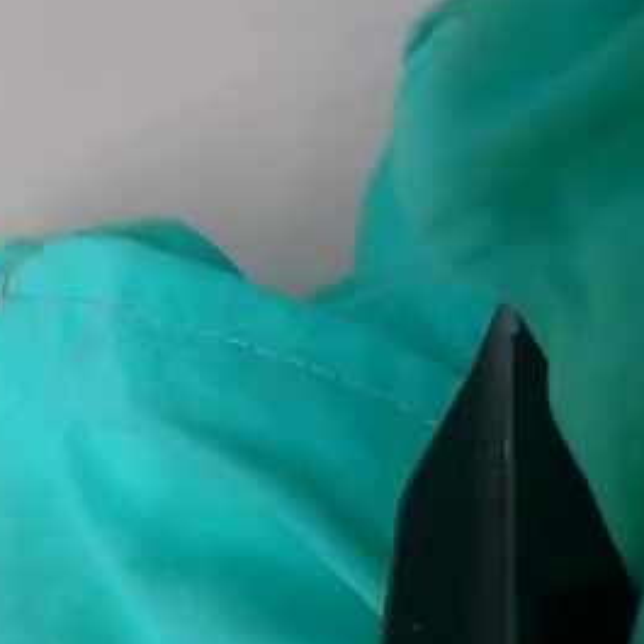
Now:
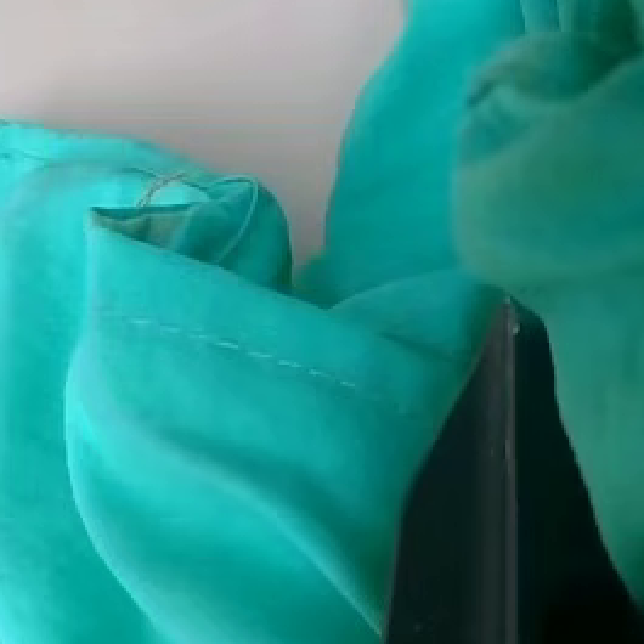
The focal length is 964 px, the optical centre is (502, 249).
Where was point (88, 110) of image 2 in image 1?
[165, 216]
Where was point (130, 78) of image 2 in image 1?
[201, 186]
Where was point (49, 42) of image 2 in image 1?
[132, 156]
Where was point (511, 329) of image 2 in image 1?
on the gripper
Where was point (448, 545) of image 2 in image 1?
on the gripper
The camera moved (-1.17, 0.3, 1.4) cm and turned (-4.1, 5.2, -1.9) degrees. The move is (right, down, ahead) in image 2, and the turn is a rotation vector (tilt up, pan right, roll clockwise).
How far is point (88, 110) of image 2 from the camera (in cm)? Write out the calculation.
Same point in image 1: (165, 216)
Lens distortion: small
Without the rotation = (165, 216) rotated by (4.1, -5.2, 1.9) degrees = (64, 131)
Shift in x = 64 - 88 = -24 px
Pixels from centre = 64 - 502 = -438 px
Depth = (focal length * move right - pixels from centre * move ahead) / shift = (964 * (-1.17) - (-438) * 1.4) / (-24) = (-1127.88 - (-613.2)) / (-24) = -514.68 / (-24) = 21.4 cm
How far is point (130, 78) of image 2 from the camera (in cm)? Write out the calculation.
Same point in image 1: (201, 186)
Lens distortion: small
Without the rotation = (201, 186) rotated by (4.1, -5.2, 1.9) degrees = (103, 101)
Shift in x = 103 - 130 = -27 px
Pixels from centre = 103 - 502 = -399 px
Depth = (focal length * move right - pixels from centre * move ahead) / shift = (964 * (-1.17) - (-399) * 1.4) / (-27) = (-1127.88 - (-558.6)) / (-27) = -569.28 / (-27) = 21.1 cm
